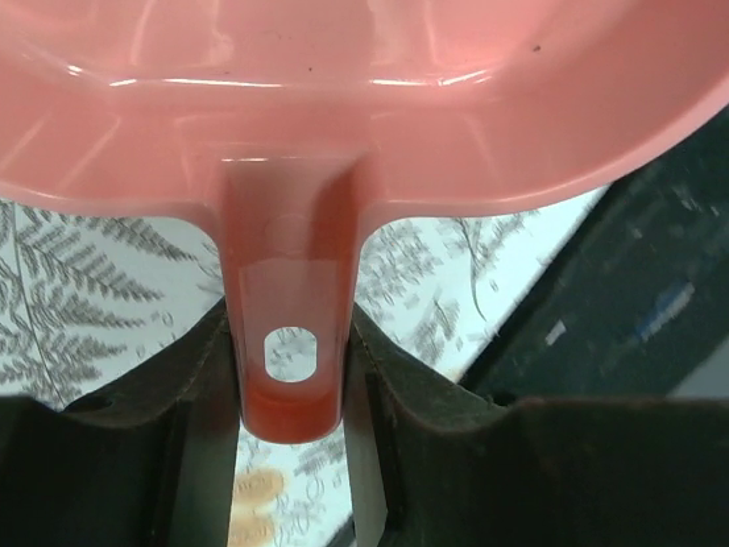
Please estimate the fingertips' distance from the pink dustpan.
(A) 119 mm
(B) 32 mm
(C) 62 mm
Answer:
C
